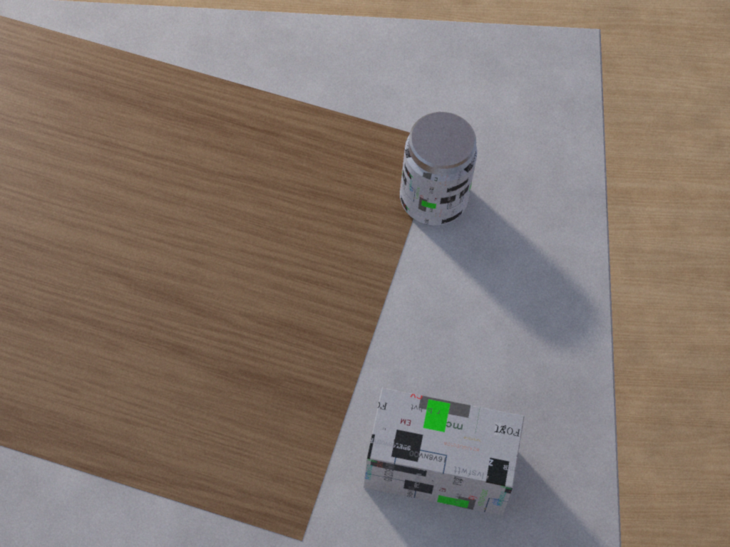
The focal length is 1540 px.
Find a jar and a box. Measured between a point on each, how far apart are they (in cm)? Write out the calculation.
Jar: at (438, 168), depth ≈ 136.3 cm
Box: at (443, 451), depth ≈ 127.4 cm
Offset in the image plane ≈ 24.1 cm
Depth offset = 136.3 − 127.4 = 8.9 cm
Distance = √(offset in the image plane² + depth offset²) = √(24.1² + 8.9²) = 25.7 cm
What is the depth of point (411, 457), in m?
1.271
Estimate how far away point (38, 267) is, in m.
1.420
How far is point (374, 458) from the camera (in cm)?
126.9
